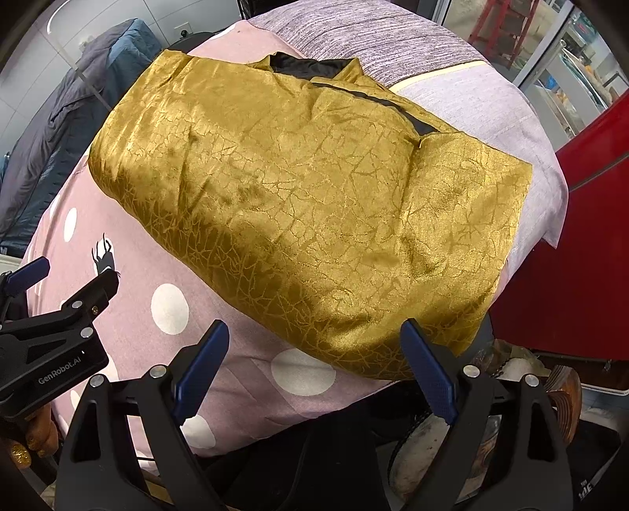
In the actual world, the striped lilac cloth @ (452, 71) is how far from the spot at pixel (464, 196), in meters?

0.274 m

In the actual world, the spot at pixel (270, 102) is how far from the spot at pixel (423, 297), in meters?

0.231 m

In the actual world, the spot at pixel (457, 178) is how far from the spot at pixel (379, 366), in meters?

0.164 m

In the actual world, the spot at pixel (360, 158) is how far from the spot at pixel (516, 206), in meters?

0.139 m

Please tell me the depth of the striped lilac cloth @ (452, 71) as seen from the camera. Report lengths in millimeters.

247 mm

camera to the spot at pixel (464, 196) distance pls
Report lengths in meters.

0.159 m

